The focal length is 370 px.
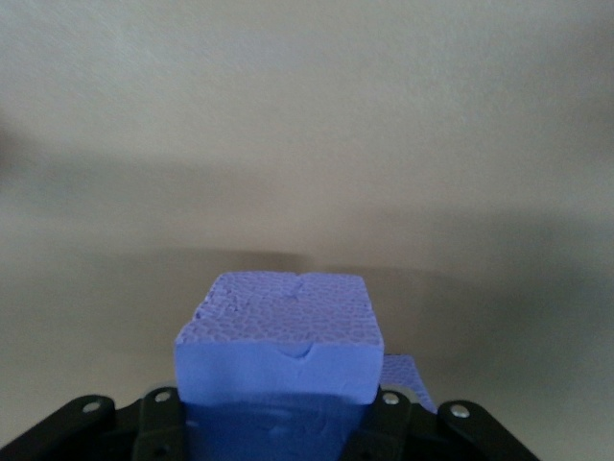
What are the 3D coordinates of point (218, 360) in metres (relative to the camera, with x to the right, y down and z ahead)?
(-0.025, 0.035, 0.102)

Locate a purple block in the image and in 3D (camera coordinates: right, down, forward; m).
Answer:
(279, 342), at (-0.008, 0.029, 0.100)

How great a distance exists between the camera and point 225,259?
212 mm

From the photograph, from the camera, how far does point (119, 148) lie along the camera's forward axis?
0.20m

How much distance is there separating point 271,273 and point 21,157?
0.16 metres

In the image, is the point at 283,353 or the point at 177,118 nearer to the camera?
the point at 283,353

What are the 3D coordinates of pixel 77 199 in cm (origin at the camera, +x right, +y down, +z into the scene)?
(-12.8, -1.9, 20.3)

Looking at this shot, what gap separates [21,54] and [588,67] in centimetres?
28.4

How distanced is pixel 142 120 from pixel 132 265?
0.266 feet

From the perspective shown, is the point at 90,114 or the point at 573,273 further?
the point at 573,273

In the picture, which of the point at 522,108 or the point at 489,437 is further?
the point at 522,108

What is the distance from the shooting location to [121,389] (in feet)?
0.77

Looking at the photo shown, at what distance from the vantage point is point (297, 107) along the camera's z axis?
0.624ft

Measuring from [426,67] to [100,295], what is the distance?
22.0cm

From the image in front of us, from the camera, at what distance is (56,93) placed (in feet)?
0.62

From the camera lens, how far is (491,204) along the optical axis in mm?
204

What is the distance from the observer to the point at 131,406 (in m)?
0.12

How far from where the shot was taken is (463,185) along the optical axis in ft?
0.66
